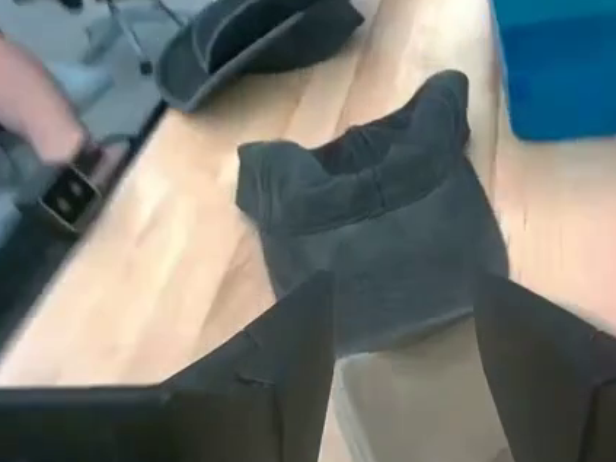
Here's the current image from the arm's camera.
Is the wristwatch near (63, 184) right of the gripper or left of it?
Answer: Looks like left.
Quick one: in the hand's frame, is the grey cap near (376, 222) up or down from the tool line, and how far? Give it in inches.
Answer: The gripper should go 2 in down.
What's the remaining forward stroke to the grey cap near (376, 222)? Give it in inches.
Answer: Still 7 in.
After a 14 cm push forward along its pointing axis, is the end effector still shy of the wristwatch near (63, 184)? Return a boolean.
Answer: True
